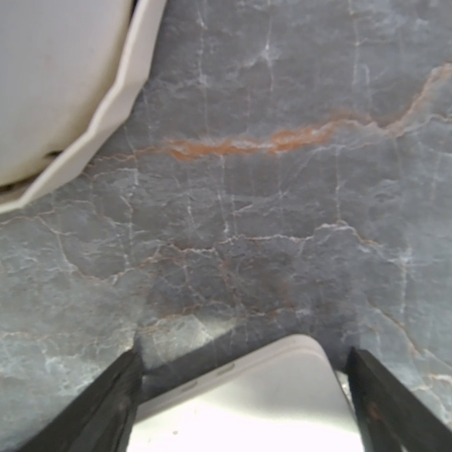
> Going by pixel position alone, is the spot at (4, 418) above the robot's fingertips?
no
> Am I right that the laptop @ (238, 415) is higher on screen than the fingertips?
no
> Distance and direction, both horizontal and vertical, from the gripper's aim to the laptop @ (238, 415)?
0.1 cm left and 0.4 cm down
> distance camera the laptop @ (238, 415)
8.5 cm
